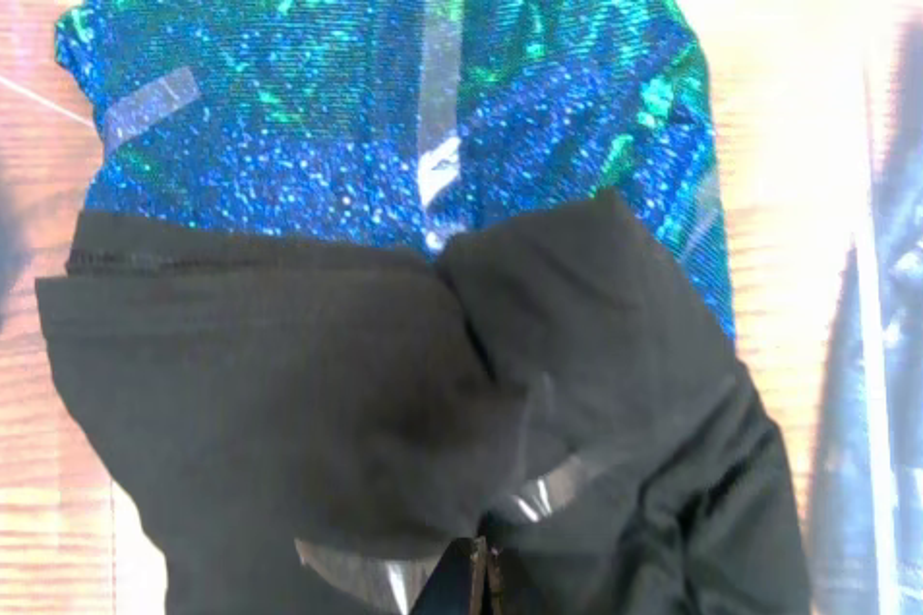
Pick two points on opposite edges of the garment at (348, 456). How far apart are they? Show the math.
Physical size ≈ 20.9 cm
Endpoints: (106, 467), (779, 439)
Size in the image = √((779 − 106)² + (467 − 439)²) = 674 px
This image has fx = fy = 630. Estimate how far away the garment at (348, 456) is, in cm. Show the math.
Depth = focal length × physical size ÷ size in the image = 630 × 20.9 ÷ 674 = 19.5 cm
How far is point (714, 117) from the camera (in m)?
0.27
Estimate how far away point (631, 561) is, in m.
0.20
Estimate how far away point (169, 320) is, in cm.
18.7
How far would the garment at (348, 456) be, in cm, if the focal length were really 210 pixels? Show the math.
Depth = focal length × physical size ÷ size in the image = 210 × 20.9 ÷ 674 = 6.5 cm
